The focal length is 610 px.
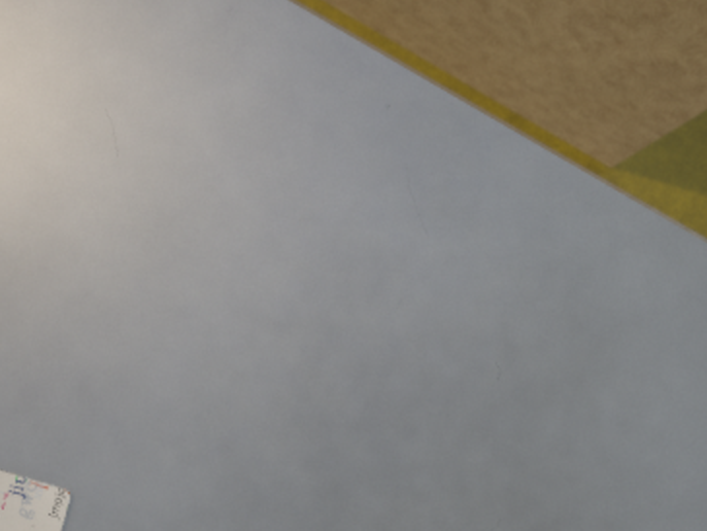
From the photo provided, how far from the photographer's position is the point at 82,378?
0.827 feet

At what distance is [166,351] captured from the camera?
24.8 centimetres

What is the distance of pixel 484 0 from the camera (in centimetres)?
74.3

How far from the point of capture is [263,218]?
0.244 m

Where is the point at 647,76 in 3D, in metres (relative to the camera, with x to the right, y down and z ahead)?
(0.333, -0.211, 0.673)

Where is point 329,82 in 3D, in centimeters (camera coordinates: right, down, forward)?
(-0.8, -6.8, 24.2)

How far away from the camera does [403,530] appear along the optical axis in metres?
0.234

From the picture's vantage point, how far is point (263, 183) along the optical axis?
24.4 cm

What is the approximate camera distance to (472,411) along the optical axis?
23.2cm

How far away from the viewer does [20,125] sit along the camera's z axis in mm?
257

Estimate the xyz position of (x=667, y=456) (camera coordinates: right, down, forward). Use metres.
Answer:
(0.125, 0.076, 0.221)

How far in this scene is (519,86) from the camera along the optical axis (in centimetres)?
92.4
